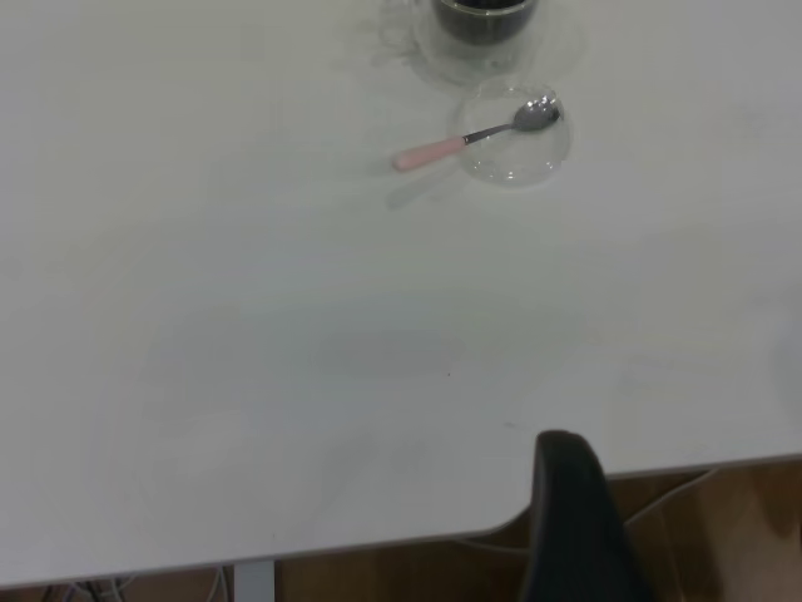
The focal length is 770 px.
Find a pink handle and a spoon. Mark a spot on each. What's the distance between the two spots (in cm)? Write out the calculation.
Pink handle: pixel (421, 156), depth ≈ 55.2 cm
Spoon: pixel (539, 113), depth ≈ 56.2 cm
Difference across the image ≈ 9.2 cm
Depth difference = 56.2 - 55.2 = 1.0 cm
Distance = sqrt(difference across the image^2 + depth difference^2) = sqrt(9.2^2 + 1.0^2) = 9.3 cm
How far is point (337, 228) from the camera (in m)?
0.53
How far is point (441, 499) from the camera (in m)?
0.45
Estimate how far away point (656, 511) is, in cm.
126.4
